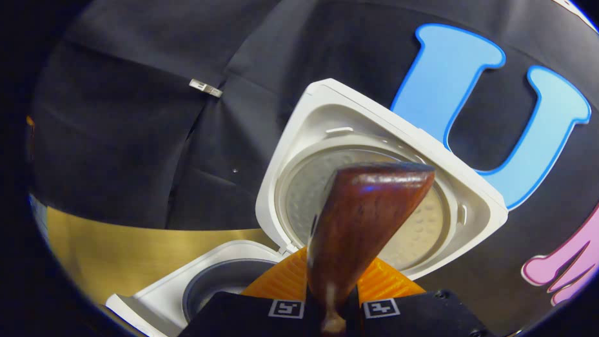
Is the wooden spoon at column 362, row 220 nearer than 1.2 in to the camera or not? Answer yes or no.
No
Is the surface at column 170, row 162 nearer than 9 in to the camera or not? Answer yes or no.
No
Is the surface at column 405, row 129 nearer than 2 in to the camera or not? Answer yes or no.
No
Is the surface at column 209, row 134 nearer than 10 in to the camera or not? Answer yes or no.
No
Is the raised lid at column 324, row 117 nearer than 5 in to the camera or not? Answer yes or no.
No
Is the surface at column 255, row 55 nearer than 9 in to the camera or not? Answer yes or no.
No
